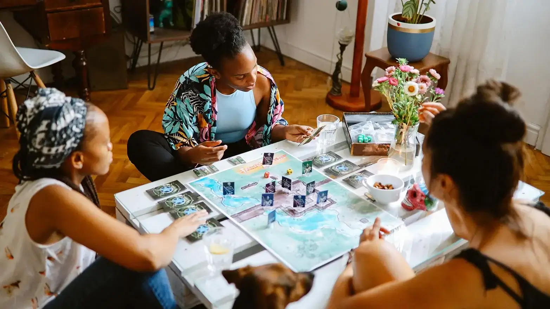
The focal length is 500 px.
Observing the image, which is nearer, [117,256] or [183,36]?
[117,256]

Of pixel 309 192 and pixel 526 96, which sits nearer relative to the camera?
pixel 309 192

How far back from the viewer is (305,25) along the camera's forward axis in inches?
157

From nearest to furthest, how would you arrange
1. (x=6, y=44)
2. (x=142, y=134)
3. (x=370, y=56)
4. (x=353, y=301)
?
(x=353, y=301)
(x=142, y=134)
(x=6, y=44)
(x=370, y=56)

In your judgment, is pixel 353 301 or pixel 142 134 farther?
pixel 142 134

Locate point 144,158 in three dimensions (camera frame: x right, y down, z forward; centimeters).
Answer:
(-50, 1, 192)

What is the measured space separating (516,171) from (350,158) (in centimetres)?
83

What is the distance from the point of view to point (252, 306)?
1.10 m

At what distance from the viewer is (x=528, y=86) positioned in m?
2.81

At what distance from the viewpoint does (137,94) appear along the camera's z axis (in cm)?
347

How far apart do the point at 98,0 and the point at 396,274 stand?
260cm

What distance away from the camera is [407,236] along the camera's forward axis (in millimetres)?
1364

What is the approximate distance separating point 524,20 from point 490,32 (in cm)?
19

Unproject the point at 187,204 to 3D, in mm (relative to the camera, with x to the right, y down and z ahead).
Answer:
(-252, 145, 1436)

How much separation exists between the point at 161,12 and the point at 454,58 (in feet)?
6.58

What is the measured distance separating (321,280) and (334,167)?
0.55 m

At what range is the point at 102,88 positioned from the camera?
351 cm

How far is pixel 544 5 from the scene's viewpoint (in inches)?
103

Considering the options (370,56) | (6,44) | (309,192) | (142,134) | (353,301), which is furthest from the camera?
(370,56)

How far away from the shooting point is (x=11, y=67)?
2514 millimetres

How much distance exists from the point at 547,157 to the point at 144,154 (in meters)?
2.22

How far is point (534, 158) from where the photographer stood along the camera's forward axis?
9.18 feet

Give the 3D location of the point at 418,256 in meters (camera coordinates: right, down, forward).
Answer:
(0.37, 0.26, 1.29)
